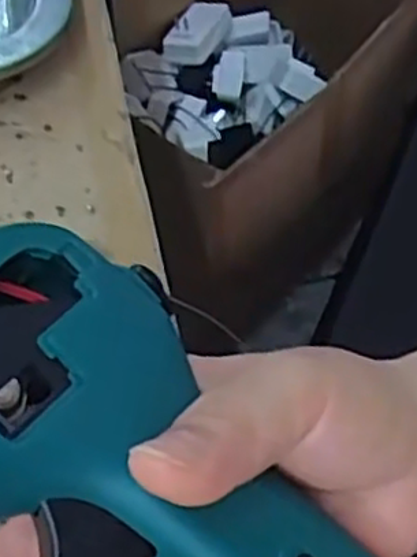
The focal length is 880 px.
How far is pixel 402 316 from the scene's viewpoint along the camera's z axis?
113.7 centimetres

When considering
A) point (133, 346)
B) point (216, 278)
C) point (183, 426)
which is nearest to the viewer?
point (183, 426)

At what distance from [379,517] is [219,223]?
665 millimetres

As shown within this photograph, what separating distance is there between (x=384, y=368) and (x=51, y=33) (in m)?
0.189

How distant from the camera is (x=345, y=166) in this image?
1056 millimetres

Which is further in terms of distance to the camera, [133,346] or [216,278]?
[216,278]

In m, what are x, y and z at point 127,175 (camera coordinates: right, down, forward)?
(-0.031, -0.038, 0.337)

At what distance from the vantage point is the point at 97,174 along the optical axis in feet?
1.106

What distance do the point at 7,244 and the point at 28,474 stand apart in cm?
5.5

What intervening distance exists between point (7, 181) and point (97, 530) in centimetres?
17.3

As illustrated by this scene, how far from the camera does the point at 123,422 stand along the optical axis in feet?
0.664

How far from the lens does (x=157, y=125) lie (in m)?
1.047

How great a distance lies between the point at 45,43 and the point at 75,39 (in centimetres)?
1.9

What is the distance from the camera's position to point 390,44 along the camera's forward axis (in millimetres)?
968

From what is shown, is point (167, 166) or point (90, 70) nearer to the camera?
point (90, 70)

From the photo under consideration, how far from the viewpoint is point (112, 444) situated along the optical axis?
7.90 inches

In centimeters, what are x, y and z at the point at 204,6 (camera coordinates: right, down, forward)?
(-0.7, -32.8, 112.2)

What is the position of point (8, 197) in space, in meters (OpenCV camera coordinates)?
(-0.074, -0.030, 0.328)

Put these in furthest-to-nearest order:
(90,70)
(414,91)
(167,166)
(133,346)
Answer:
1. (414,91)
2. (167,166)
3. (90,70)
4. (133,346)

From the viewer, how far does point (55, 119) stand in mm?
349

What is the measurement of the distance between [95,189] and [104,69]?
59mm

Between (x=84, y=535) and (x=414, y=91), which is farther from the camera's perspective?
(x=414, y=91)

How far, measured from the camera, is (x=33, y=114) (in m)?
0.351
